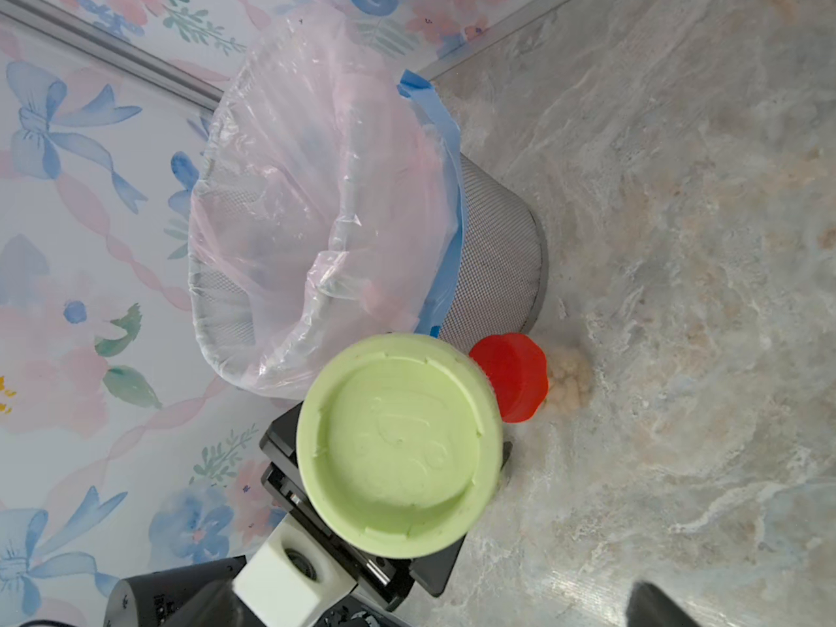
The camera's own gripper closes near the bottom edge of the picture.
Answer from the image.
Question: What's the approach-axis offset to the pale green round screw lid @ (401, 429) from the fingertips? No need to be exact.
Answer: around 7 cm

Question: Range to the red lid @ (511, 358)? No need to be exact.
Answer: around 36 cm

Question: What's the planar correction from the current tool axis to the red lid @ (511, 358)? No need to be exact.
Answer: 6 cm to the right and 7 cm down

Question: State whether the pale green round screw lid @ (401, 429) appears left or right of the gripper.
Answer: left

